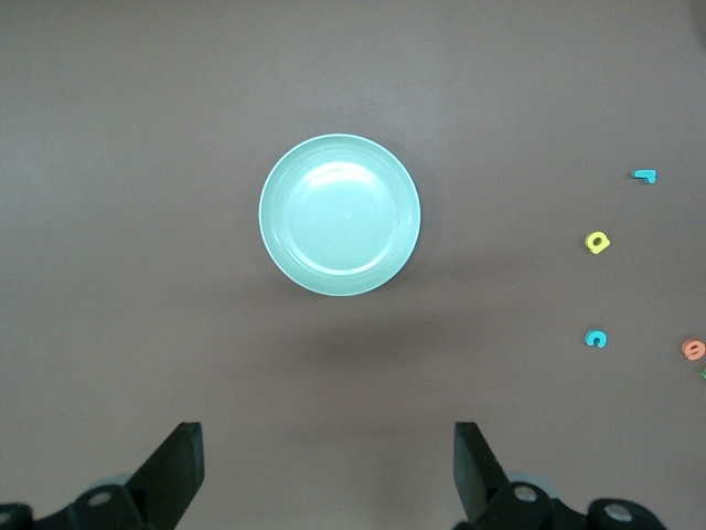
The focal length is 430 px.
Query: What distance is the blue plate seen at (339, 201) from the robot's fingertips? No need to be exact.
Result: approx 40 cm
